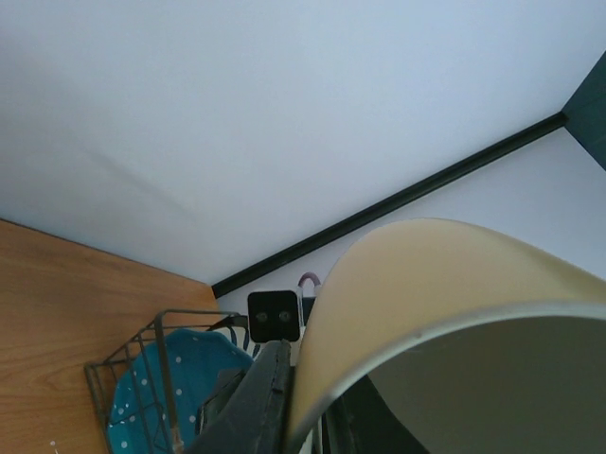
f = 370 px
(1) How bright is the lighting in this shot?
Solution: Fairly dim, with soft shadows
(2) Which of pixel <578, 438> and the teal dotted plate located at <180, 378> is the camera farther from? Tell me briefly.
Solution: My answer is the teal dotted plate located at <180, 378>.
(3) From where this photo was taken, how far away is pixel <165, 423>? Roughly is fine. Tell me briefly.
Solution: Around 429 millimetres.
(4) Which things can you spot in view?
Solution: Wire rack, dotted teal plate, cream curved object, wooden surface, pale wall, dark gripper parts
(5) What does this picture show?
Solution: A tilted view of a wire rack with a dotted teal plate on a wooden surface by a pale wall, with a large cream-coloured curved object close to the camera and dark gripper parts at the bottom.
